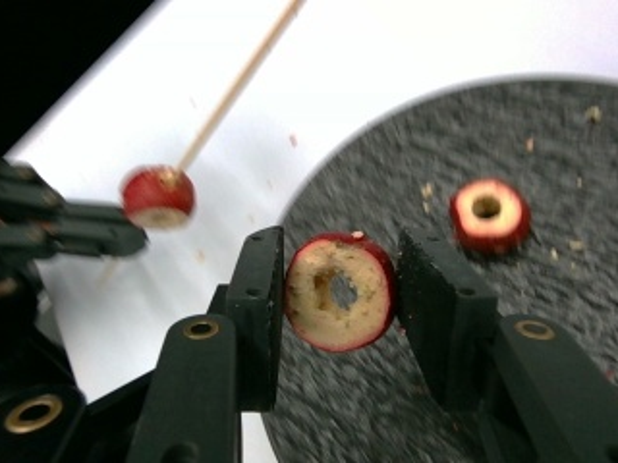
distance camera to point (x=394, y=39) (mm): 260
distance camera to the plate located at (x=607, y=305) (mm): 153
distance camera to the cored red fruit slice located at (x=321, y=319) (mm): 105
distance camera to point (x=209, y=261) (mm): 256
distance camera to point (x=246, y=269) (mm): 84
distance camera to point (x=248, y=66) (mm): 312
